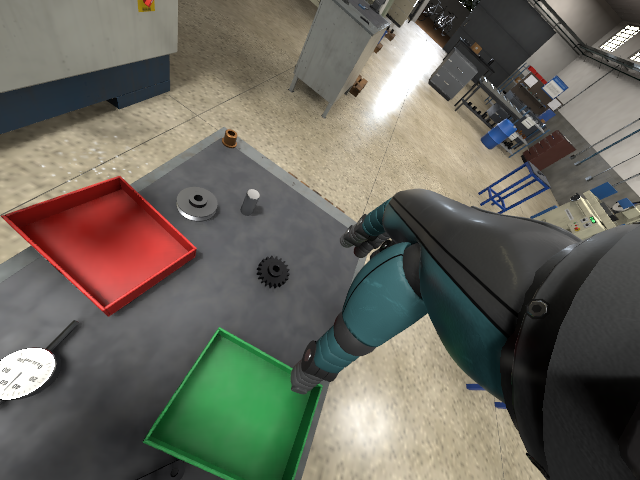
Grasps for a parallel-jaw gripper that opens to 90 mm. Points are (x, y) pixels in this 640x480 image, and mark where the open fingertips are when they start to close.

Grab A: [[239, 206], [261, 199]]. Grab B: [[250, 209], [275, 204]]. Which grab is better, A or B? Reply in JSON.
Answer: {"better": "A", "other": "slips"}

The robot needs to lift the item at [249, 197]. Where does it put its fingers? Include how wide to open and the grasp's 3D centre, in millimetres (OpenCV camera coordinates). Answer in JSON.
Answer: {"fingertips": [[239, 197], [260, 206]], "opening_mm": 50, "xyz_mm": [-165, -89, 555]}

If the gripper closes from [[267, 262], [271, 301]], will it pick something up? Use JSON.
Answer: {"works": false, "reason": "finger_hits_object"}

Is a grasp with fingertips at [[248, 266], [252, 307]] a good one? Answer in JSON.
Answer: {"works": false, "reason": "misses"}

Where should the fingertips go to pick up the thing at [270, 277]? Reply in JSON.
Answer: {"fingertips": [[258, 259], [288, 285]]}

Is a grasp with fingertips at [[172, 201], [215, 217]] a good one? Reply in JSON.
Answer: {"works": true}

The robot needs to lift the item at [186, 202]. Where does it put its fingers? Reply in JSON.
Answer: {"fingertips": [[173, 200], [218, 208]]}

